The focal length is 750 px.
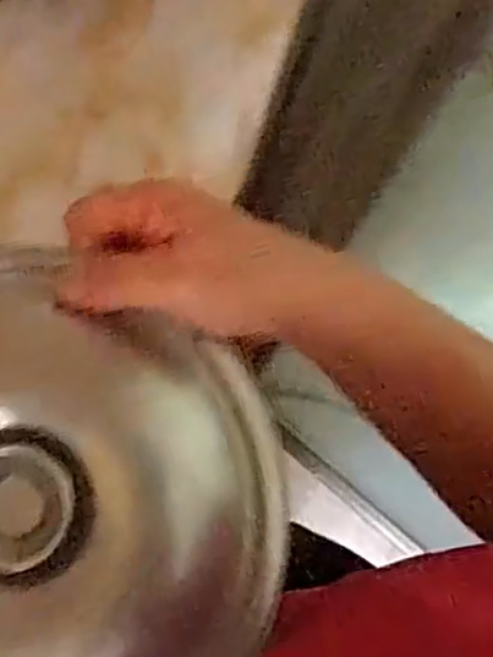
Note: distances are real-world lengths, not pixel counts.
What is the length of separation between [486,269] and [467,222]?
0.214 ft

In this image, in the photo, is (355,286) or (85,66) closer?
(355,286)

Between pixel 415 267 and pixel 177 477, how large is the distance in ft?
2.605

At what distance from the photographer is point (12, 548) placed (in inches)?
11.42

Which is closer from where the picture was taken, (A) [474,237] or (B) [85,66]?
(A) [474,237]

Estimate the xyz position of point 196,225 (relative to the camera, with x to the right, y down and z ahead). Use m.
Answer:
(-0.021, -0.043, 0.308)

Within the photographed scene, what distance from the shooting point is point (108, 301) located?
12.04 inches

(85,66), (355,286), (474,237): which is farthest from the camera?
(85,66)

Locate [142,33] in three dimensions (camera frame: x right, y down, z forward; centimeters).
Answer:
(-25.0, -71.2, 175.5)

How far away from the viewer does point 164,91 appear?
1.761 meters

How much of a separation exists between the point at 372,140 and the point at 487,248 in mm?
351

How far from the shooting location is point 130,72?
172.4 cm

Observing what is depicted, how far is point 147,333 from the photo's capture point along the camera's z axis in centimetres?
31.2

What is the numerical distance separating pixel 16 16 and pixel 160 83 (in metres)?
0.373

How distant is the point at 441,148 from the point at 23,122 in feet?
3.400

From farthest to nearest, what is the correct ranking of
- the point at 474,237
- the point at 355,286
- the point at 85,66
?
the point at 85,66 > the point at 474,237 > the point at 355,286

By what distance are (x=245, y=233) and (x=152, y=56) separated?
62.16 inches

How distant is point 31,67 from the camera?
1.668 metres

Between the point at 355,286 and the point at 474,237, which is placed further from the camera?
the point at 474,237

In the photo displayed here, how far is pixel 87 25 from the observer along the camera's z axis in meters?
1.713

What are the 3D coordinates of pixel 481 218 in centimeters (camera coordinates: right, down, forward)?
(28.5, -14.0, 98.8)

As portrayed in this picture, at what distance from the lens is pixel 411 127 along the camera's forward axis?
696 mm

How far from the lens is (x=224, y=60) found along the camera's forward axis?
1841mm
